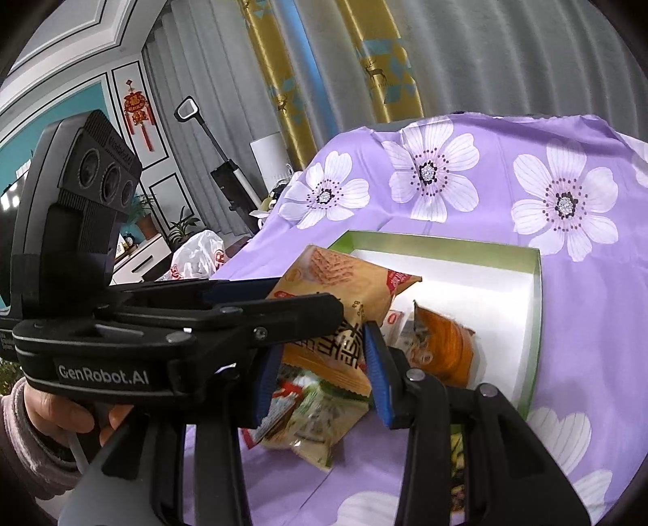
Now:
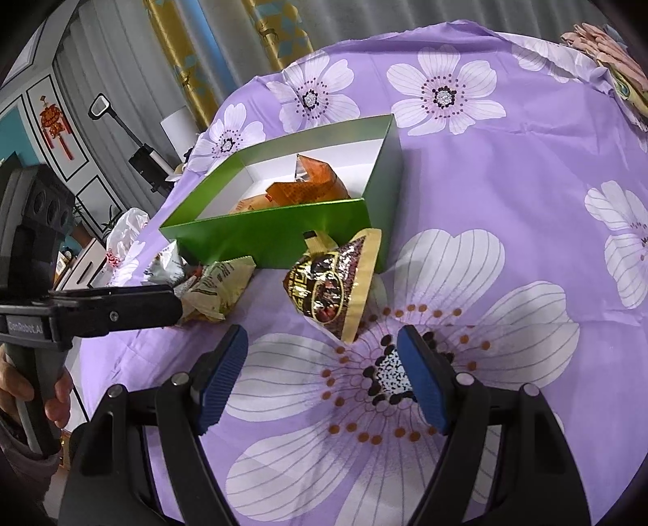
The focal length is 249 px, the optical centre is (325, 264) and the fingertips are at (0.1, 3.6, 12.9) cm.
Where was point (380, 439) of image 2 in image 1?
out of view
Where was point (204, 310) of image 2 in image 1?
[309, 458]
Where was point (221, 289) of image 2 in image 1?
[328, 435]
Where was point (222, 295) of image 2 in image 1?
[329, 440]
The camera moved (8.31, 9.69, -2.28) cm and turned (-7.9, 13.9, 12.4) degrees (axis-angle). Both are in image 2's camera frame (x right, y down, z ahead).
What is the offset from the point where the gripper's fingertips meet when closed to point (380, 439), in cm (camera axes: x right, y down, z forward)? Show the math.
Same point in image 1: out of view, so can't triangulate
Depth ≈ 11.0 cm
Right of the camera ≈ 3.1 cm
Down from the camera ≈ 9.7 cm
From the fingertips = (right, down, depth) − fingertips = (3.1, 9.7, 11.0) − (0.1, 3.6, 12.9) = (3.0, 6.1, -1.9) cm
Between the fingers? no
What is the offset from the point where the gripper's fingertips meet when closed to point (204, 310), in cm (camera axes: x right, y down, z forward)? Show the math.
Same point in image 1: (309, 458)
Lens distortion: too large to triangulate
Depth ≈ 19.2 cm
Right of the camera ≈ -10.3 cm
Down from the camera ≈ 3.9 cm
From the fingertips = (right, down, depth) − fingertips = (-10.3, 3.9, 19.2) − (0.1, 3.6, 12.9) = (-10.4, 0.3, 6.3) cm
Between the fingers? no
